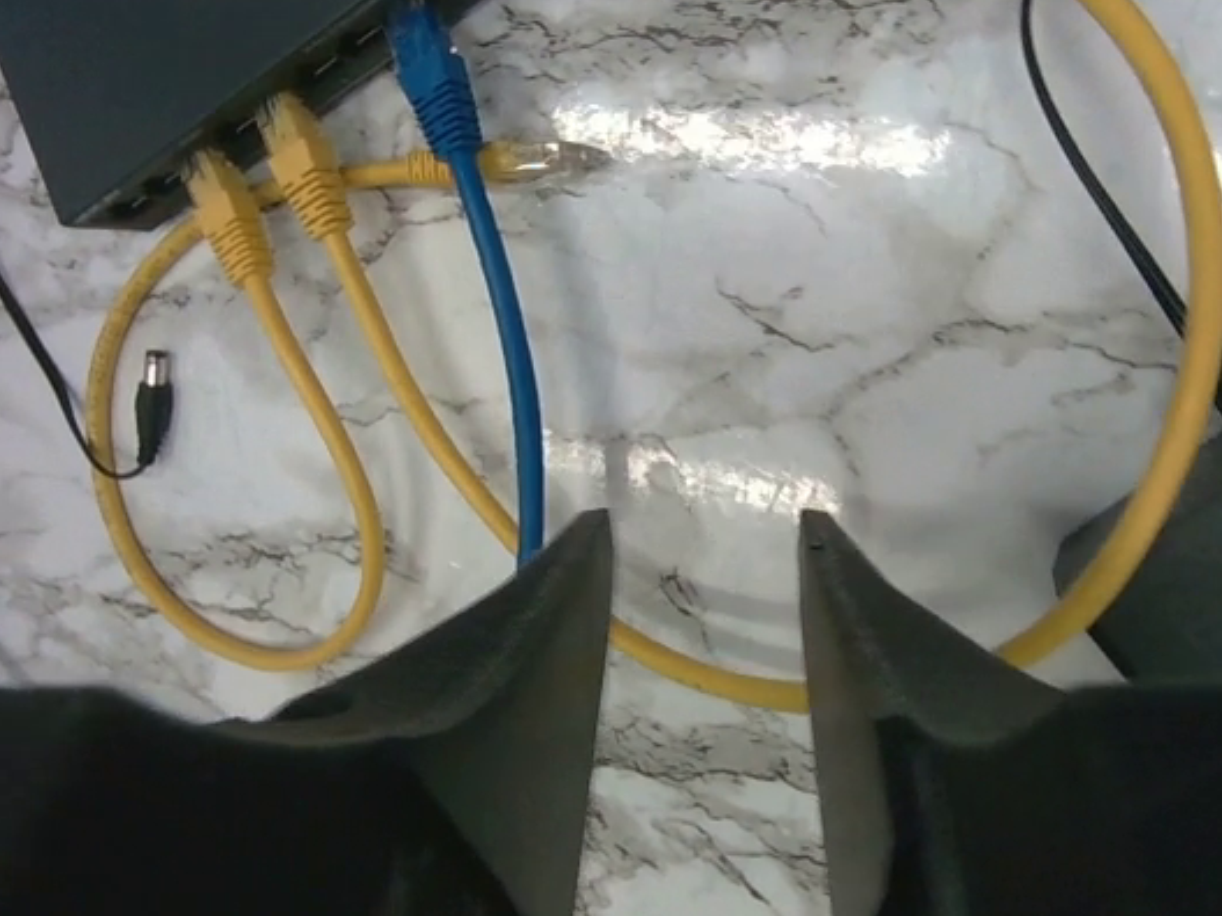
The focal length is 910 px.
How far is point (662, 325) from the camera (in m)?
0.212
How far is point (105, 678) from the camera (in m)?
0.301
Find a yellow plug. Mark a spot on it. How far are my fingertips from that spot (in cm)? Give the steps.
Where the fingertips would meet: pixel (704, 536), depth ≈ 14.9 cm
Yellow plug: pixel (304, 161), depth ≈ 21.4 cm
Ahead = object depth - fingertip depth = 21.4 - 14.9 = 6.5 cm
Right of the fingertips ≈ -9.7 cm
Down from the fingertips ≈ -8.0 cm
Distance = sqrt(ahead^2 + right^2 + down^2) = sqrt(6.5^2 + (-9.7)^2 + (-8.0)^2) = 14.2 cm
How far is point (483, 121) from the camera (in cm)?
21.9
